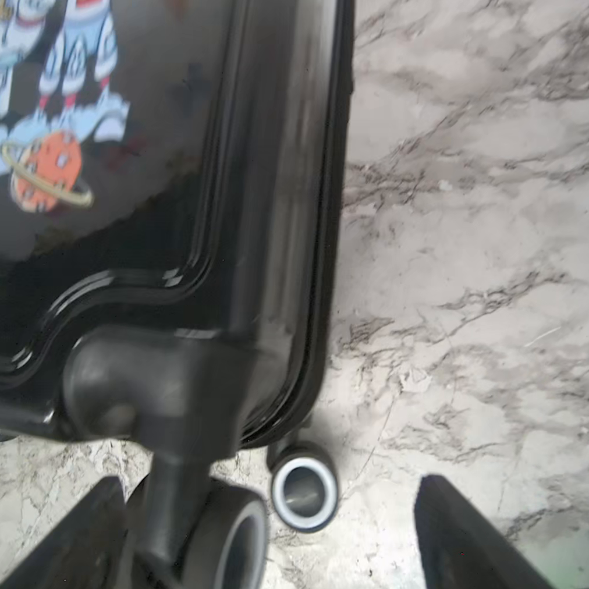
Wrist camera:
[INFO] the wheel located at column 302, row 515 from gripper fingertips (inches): 10
